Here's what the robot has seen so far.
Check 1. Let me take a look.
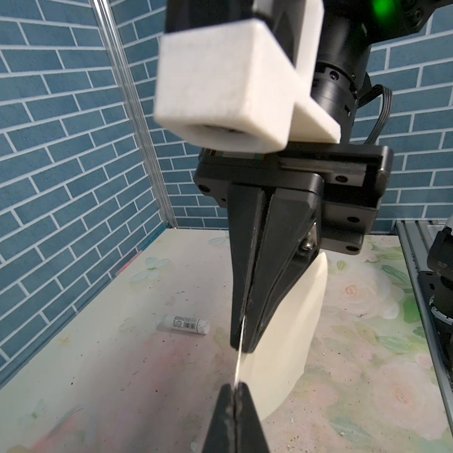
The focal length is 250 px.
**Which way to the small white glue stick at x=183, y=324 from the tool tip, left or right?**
Left

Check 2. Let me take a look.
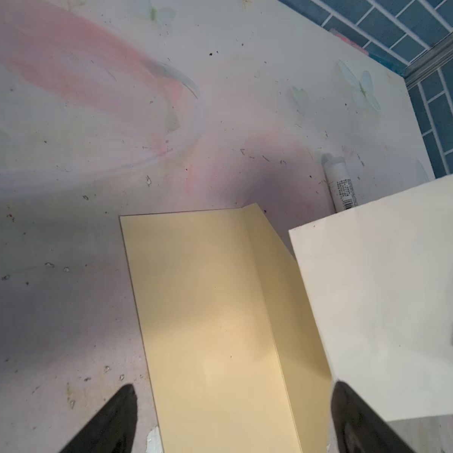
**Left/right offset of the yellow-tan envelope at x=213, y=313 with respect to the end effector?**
0.014 metres left

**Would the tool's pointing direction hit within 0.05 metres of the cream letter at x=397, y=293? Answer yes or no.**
No

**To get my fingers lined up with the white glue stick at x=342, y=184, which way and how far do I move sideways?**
0.140 metres right

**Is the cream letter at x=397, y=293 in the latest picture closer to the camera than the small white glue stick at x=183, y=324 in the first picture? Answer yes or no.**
Yes

